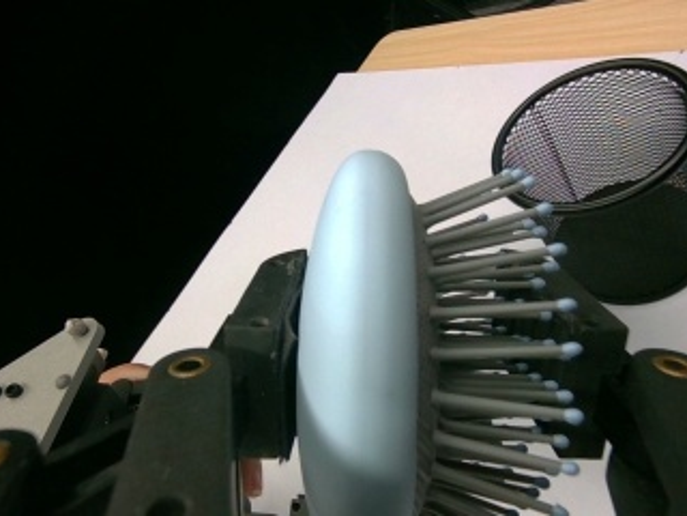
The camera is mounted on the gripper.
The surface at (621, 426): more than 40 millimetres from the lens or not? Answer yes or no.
Yes
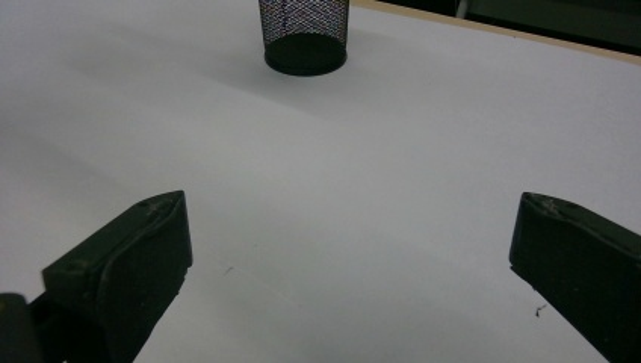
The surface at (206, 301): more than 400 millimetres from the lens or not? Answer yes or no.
No
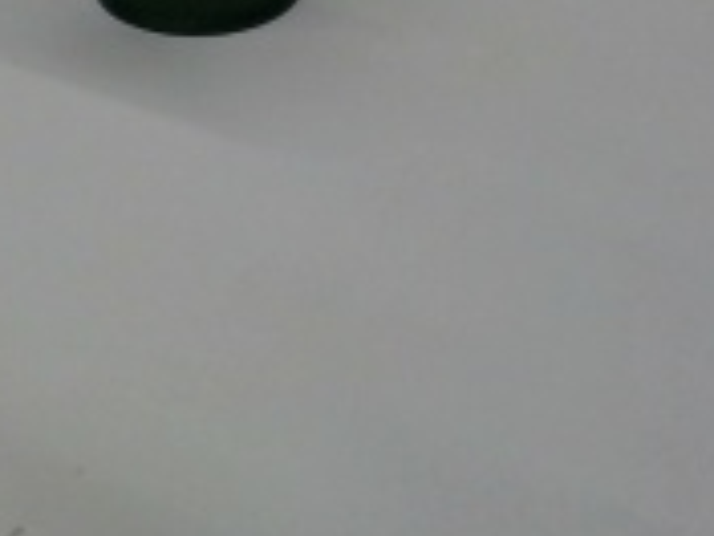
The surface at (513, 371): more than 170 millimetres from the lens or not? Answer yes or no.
Yes
